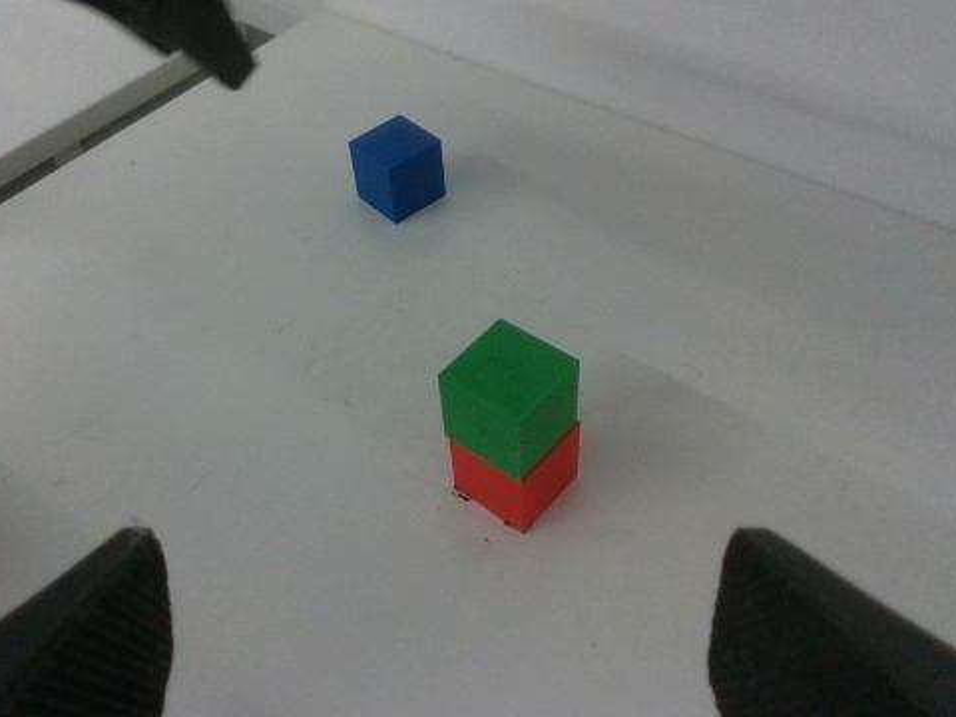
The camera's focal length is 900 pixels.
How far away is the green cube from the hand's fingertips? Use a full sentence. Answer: From the fingertips, the distance to the green cube comes to 12.7 in.
